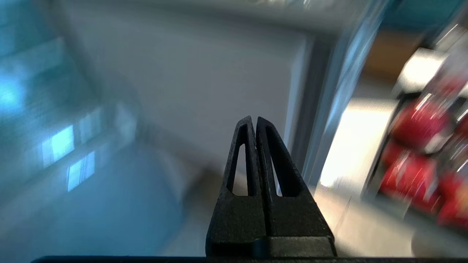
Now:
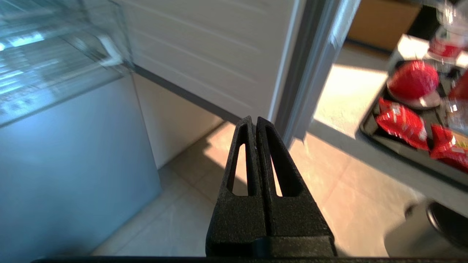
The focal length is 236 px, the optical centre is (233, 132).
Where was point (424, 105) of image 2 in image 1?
[429, 148]
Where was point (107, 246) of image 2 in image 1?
out of view
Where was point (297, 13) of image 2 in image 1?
[291, 116]
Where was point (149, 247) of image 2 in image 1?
out of view
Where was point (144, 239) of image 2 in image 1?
out of view
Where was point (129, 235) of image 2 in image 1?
out of view
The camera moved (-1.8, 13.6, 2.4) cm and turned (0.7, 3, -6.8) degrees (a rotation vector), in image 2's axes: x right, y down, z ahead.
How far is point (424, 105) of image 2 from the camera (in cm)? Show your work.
In image 1: (429, 148)
Lens distortion: small
Corrected for the turn = (429, 148) rotated by (-0.7, -3, 6.8) degrees = (406, 172)
Parallax in y = 172 - 105 = 67 px
Pixels from centre = 172 - 132 = 40 px
Depth = (focal length * move down - pixels from centre * move ahead) / parallax = (236 * 13.6 - 40 * 2.4) / 67 = (3209.6 - 96) / 67 = 3113.6 / 67 = 46.5 cm
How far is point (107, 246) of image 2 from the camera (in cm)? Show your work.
In image 1: out of view, so can't triangulate
Estimated depth ≈ 104.4 cm
